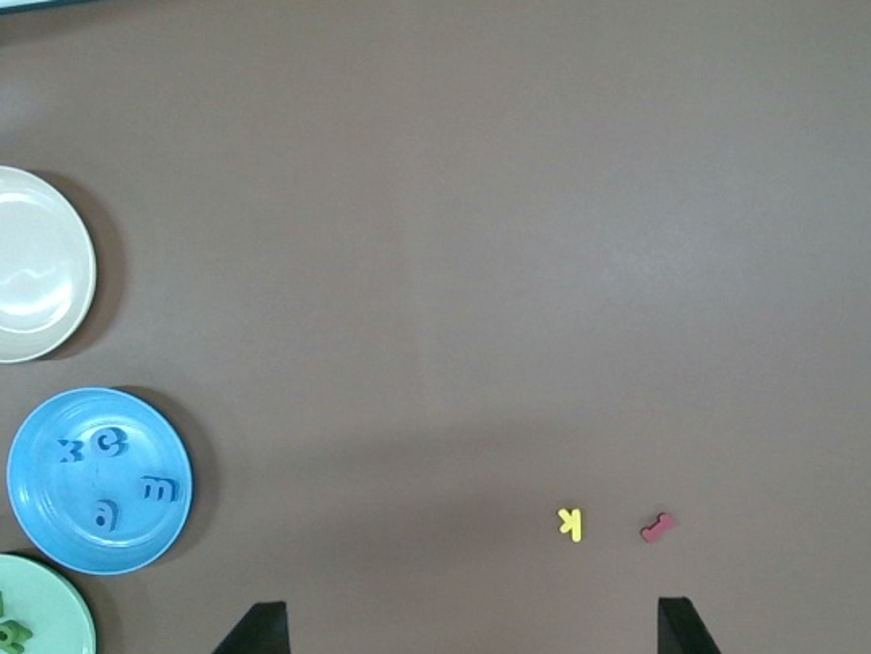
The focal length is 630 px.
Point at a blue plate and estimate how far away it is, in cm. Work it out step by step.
Position in the image: (98, 468)
Opposite edges: (100, 388), (100, 573)
Apparent size = 573 − 388 = 185 px
True size ≈ 19.6 cm
Distance = focal length × true size / apparent size = 630 × 19.6 / 185 = 66.7 cm
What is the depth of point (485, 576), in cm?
65.6
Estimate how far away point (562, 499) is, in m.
0.644
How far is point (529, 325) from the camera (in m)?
0.630
